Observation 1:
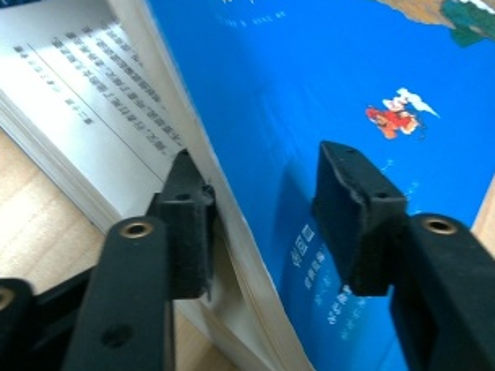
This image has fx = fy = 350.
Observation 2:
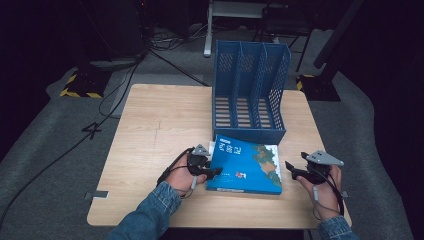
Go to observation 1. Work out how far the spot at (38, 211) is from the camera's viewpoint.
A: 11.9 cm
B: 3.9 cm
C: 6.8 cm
A
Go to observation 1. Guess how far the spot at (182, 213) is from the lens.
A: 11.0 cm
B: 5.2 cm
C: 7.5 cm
C
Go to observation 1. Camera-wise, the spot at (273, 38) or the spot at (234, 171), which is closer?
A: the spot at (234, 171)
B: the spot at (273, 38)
A
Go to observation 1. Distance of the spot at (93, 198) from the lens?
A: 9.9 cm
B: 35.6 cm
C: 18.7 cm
A
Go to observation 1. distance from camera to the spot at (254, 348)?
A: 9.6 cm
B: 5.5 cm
A
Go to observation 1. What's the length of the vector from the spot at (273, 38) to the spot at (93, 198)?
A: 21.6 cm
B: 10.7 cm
B
